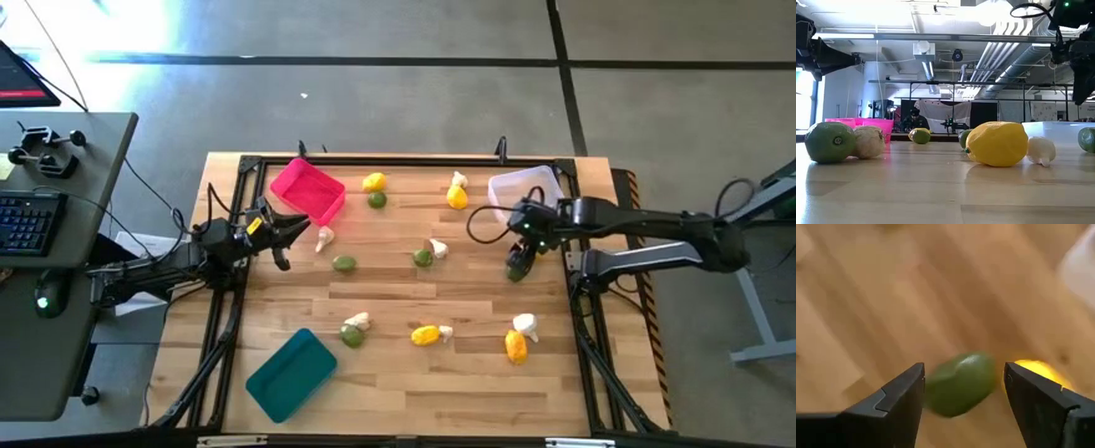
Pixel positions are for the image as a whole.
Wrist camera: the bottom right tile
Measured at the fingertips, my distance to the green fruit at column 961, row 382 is 0.061 m.
